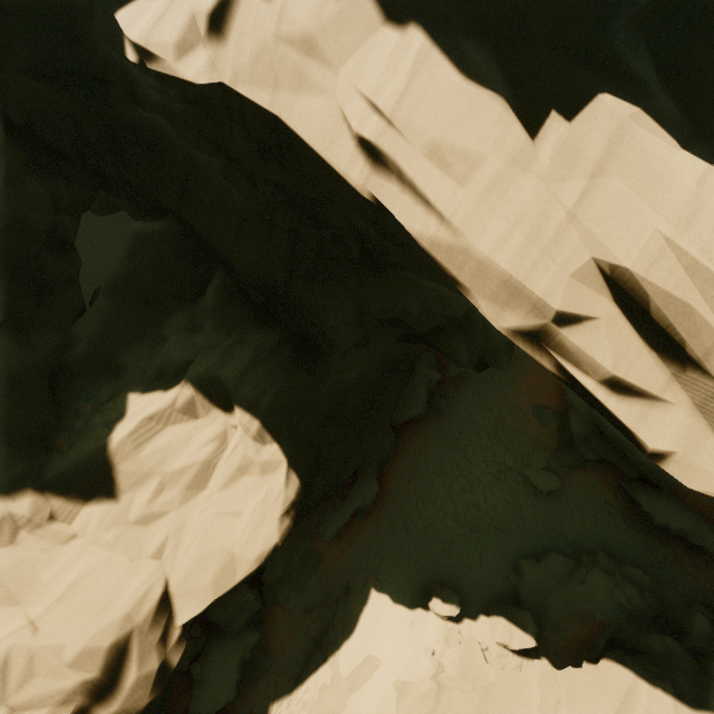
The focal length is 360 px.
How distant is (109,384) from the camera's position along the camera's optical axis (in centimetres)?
1082

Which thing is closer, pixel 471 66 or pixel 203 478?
pixel 471 66

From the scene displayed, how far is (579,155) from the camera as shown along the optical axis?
5125mm

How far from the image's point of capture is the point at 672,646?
32.3 feet

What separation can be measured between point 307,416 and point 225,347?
3.62 meters

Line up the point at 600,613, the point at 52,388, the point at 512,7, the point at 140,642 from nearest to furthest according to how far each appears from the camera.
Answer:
the point at 512,7, the point at 140,642, the point at 52,388, the point at 600,613

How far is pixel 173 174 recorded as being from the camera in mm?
11156

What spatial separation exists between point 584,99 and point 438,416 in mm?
16219

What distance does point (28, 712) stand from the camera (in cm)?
763

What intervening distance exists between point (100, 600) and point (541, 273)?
41.6ft

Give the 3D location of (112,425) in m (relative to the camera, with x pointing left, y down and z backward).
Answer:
(7.02, 1.97, -10.23)

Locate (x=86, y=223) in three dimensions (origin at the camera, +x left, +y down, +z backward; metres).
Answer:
(27.75, -13.68, -36.62)

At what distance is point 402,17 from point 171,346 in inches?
394

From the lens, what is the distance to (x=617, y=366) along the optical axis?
17.3 ft

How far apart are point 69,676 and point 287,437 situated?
7334mm

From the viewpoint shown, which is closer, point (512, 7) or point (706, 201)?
point (706, 201)

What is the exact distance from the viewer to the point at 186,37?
6352mm

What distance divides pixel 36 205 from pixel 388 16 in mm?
10421

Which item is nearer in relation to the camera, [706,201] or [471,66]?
[706,201]

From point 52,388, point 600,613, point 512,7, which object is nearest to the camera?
point 512,7

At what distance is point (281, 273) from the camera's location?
1119 cm

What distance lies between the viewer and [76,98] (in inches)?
369

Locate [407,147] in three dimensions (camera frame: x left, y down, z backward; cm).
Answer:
(-80, -330, -563)
